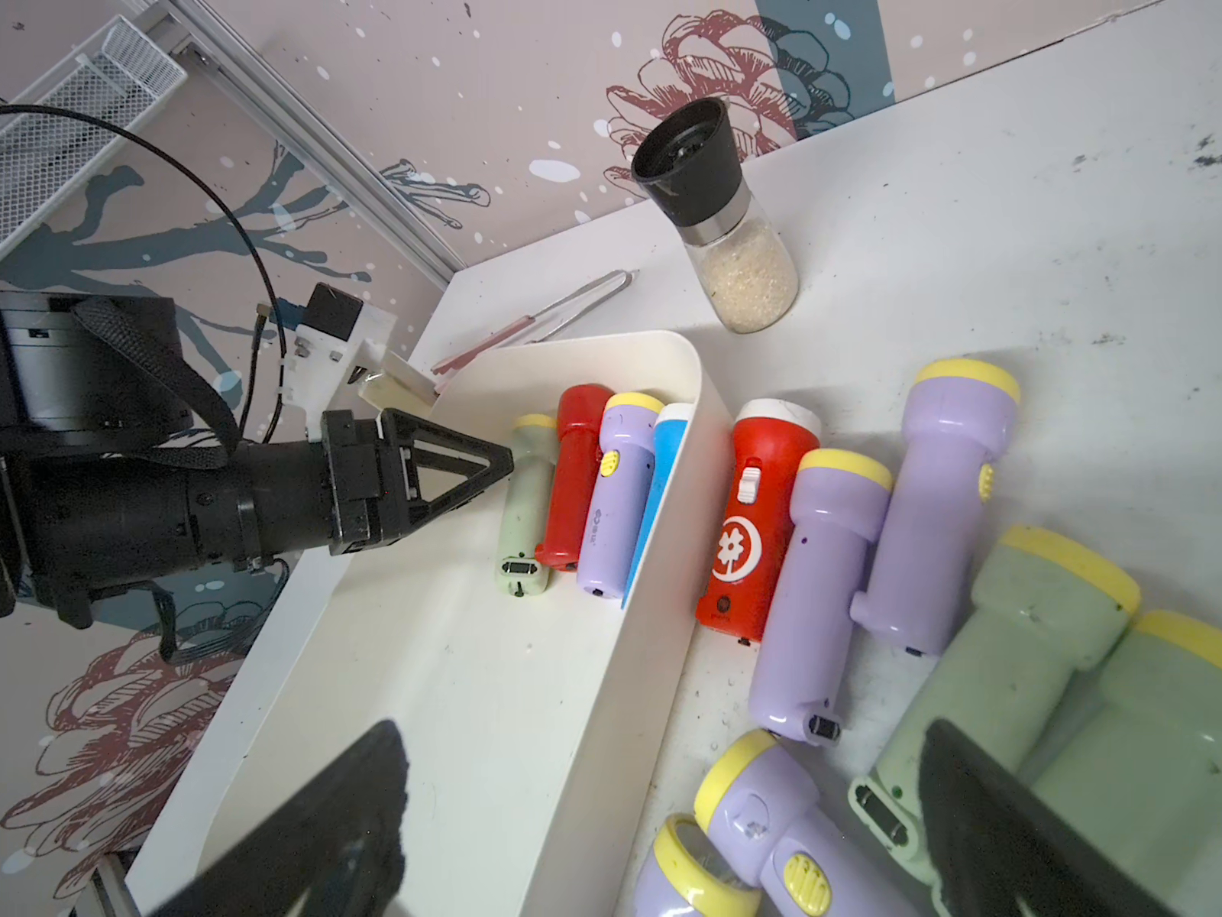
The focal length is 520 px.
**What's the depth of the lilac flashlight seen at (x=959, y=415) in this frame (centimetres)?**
About 22.5 centimetres.

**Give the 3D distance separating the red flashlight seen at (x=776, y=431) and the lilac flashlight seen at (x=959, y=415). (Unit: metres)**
About 0.084 metres.

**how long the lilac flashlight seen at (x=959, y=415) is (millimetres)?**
About 120 millimetres.

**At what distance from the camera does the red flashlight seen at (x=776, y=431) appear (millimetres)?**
About 270 millimetres.

